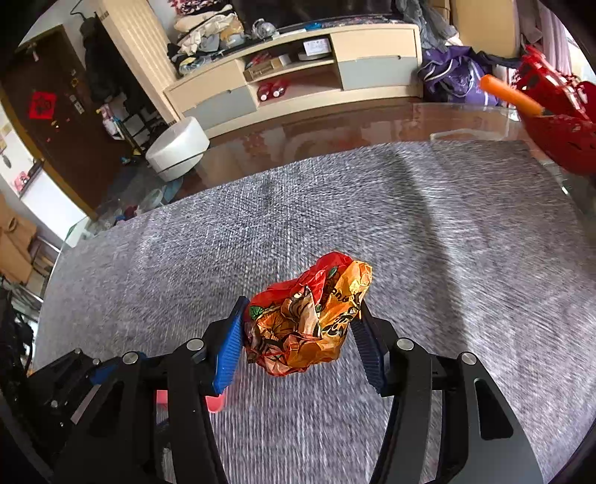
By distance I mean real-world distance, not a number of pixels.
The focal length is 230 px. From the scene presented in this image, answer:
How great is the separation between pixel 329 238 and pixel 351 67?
1.230m

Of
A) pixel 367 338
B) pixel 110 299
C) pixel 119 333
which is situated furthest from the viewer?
pixel 110 299

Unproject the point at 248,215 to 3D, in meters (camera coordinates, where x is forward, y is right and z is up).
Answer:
(0.212, -0.046, 0.027)

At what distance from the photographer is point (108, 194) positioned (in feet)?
5.104

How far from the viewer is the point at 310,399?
0.376ft

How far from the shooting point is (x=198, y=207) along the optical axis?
243mm

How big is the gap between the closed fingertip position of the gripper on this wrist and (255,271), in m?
0.059

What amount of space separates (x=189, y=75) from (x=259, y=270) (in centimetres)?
141.7

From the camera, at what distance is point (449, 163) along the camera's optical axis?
18.0 cm

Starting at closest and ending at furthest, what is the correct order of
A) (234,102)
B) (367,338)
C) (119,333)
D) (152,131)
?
(367,338)
(119,333)
(234,102)
(152,131)

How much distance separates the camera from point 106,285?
0.228 meters

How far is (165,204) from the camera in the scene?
0.275m

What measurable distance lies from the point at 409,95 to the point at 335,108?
0.460 meters

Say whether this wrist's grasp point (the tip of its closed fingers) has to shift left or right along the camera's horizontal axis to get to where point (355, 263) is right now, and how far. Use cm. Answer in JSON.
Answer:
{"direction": "right", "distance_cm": 2.6}

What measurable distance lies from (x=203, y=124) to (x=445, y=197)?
1459 mm

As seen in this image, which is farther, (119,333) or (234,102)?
(234,102)

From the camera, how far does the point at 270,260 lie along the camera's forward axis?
17.7 centimetres

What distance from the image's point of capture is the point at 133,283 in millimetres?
211

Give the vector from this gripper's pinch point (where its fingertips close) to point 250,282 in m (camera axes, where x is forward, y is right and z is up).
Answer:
(0.042, -0.037, 0.008)

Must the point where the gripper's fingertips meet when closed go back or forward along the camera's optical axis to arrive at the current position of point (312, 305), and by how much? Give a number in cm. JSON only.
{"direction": "back", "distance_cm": 3.5}

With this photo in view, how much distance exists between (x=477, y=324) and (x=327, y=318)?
0.101 m

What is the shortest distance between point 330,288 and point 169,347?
15.0 centimetres

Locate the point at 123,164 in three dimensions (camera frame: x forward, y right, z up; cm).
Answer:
(178.2, -183.0, 84.9)

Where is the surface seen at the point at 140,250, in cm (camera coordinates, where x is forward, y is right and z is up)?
(23.7, -19.4, -0.6)

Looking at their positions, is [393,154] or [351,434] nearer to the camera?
[351,434]

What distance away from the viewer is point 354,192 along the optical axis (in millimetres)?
192
